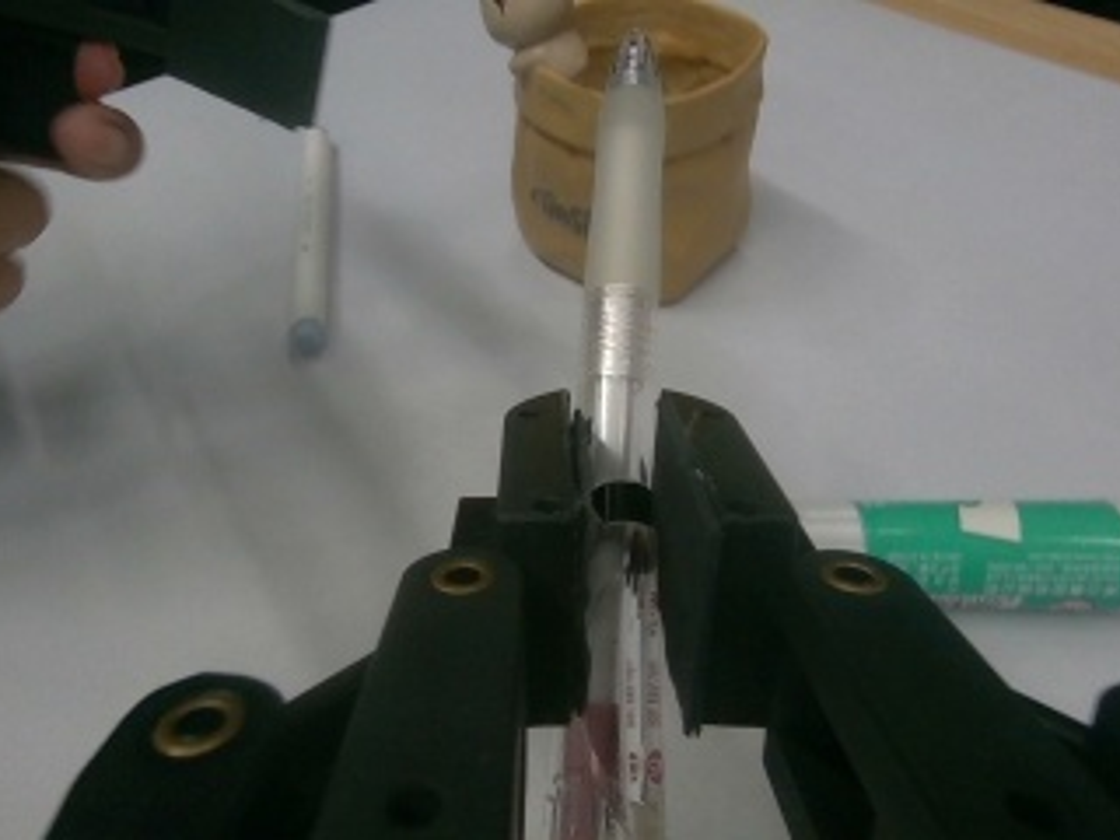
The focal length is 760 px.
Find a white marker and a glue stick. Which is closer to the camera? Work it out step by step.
White marker: pixel (313, 215), depth ≈ 31.1 cm
Glue stick: pixel (995, 554), depth ≈ 16.8 cm
Depths: 16.8 < 31.1
Closer to the camera: glue stick
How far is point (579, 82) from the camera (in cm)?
23.7
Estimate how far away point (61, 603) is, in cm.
21.4
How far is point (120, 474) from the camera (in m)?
0.24
